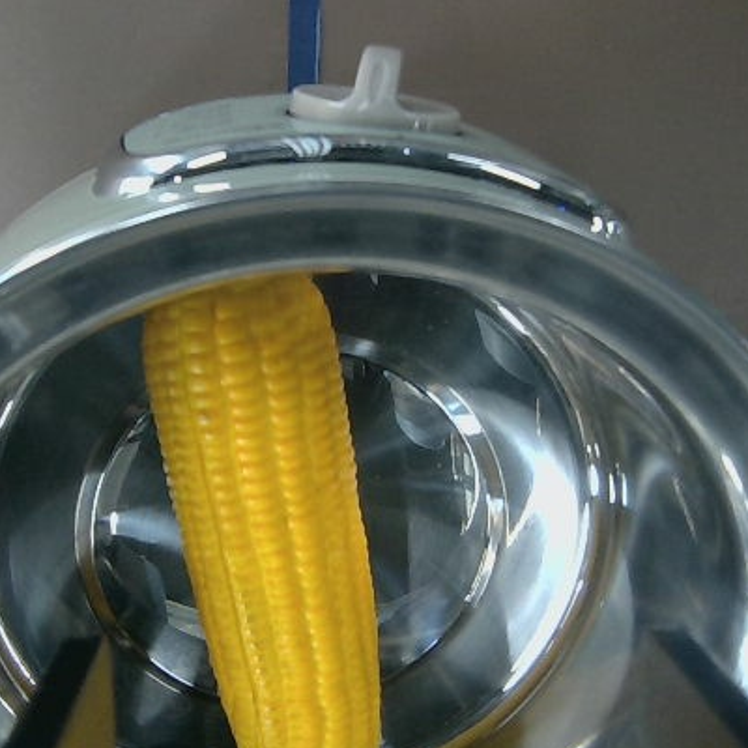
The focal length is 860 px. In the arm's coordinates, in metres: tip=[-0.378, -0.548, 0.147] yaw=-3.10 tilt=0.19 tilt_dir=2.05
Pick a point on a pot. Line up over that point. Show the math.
Pot: pixel (591, 474)
Going straight down, the gripper lands at: (331, 508)
Gap right in the picture ≈ 0.082 m
Gap up in the picture ≈ -0.009 m, after correcting for the viewing angle (in raw pixels, the point is above the landing spot)
Picture right, in the arm's axes = (cos(yaw), sin(yaw)) = (cos(-3.10), sin(-3.10)) = (-0.999, -0.042)
Picture up, in the arm's axes = (-sin(yaw), cos(yaw)) = (0.042, -0.999)
Move = gap right × picture right + gap up × picture up = 0.082 × (-0.999, -0.042) + (-0.009) × (0.042, -0.999) = (-0.082, 0.006) m
New position = tip + move = (-0.378, -0.548) + (-0.082, 0.006) = (-0.460, -0.542) m
Distance to move = √((-0.082)² + 0.006²) = 0.082 m
Lined up before the move (within 0.02 m)? 0.082 ≥ 0.02, so no
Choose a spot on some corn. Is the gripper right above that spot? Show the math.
Corn: pixel (244, 371)
Going straight down, the gripper lands at: (331, 508)
Gap right in the picture ≈ -0.020 m
Gap up in the picture ≈ 0.038 m
Picture right, in the arm's axes = (cos(yaw), sin(yaw)) = (cos(-3.10), sin(-3.10)) = (-0.999, -0.042)
Picture up, in the arm's axes = (-sin(yaw), cos(yaw)) = (0.042, -0.999)
Move = gap right × picture right + gap up × picture up = -0.020 × (-0.999, -0.042) + 0.038 × (0.042, -0.999) = (0.022, -0.037) m
New position = tip + move = (-0.378, -0.548) + (0.022, -0.037) = (-0.356, -0.585) m
Distance to move = √(0.022² + (-0.037)²) = 0.043 m
Lined up (within 0.02 m)? 0.043 ≥ 0.02, so no
